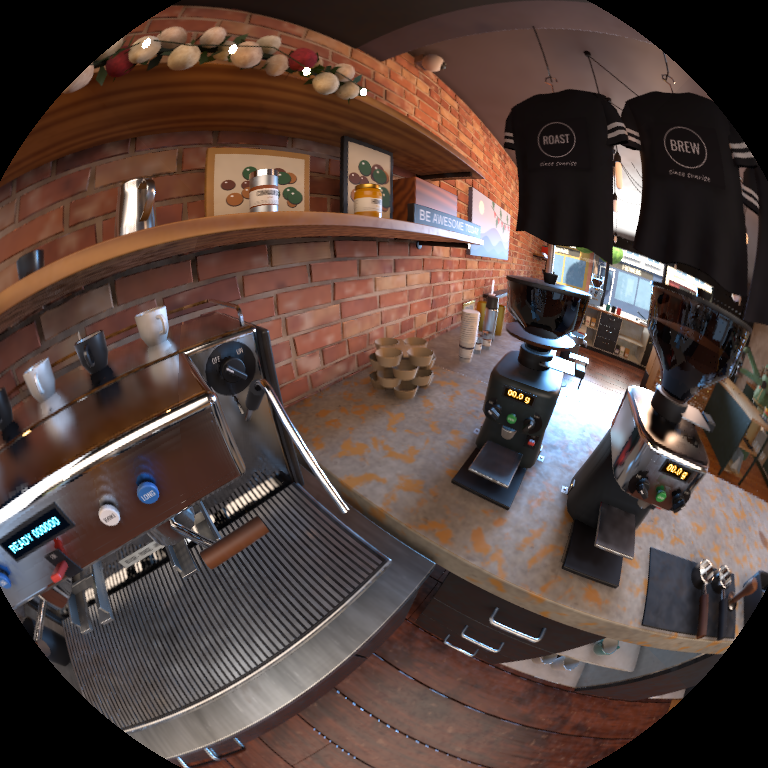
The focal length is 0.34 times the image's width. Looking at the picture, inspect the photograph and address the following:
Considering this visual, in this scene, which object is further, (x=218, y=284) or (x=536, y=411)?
(x=218, y=284)

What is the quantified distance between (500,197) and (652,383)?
335.7 cm

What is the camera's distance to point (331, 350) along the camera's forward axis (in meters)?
0.90

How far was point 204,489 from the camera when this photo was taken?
7.99 inches

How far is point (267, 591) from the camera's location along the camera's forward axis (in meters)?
0.31

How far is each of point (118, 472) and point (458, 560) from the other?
515 millimetres

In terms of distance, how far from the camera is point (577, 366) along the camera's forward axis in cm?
44.9

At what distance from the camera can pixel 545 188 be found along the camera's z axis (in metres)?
0.57

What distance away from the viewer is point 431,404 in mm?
843

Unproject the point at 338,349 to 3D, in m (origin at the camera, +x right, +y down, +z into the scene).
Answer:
(-0.164, -0.124, 0.926)

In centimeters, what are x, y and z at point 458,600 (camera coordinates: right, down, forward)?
(19.2, 55.7, 49.2)

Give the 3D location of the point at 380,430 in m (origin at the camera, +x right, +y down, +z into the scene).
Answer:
(-0.010, 0.131, 0.728)

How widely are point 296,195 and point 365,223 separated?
0.644 ft

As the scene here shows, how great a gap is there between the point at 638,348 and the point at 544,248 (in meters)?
3.21

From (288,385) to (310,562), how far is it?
56.1 cm

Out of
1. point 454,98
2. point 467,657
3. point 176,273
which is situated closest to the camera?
point 176,273

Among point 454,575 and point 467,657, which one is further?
point 467,657

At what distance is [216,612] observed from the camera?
248 millimetres

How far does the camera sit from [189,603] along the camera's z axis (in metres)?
0.24

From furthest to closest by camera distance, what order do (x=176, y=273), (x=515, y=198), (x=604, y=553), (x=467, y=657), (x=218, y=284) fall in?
(x=515, y=198), (x=467, y=657), (x=218, y=284), (x=176, y=273), (x=604, y=553)

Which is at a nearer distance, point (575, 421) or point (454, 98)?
point (575, 421)

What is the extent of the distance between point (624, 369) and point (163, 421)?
5.92 meters

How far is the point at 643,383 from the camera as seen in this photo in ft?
8.89
